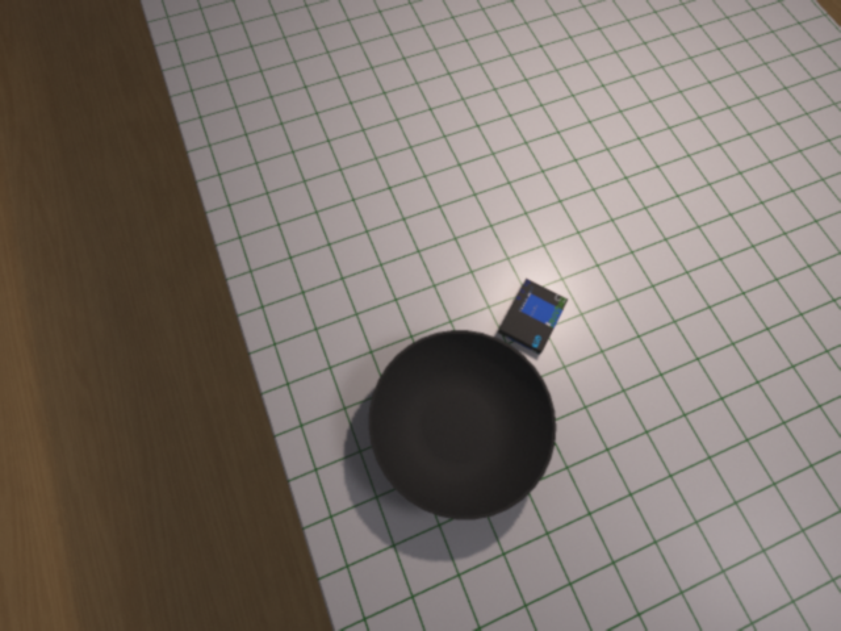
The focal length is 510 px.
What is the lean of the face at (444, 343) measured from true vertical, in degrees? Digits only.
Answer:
32
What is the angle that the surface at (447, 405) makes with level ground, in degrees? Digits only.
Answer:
0
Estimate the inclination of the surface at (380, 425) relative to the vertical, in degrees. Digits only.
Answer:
33
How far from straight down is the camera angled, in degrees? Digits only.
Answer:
21
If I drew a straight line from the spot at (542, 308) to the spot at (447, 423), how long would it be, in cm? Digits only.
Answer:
16
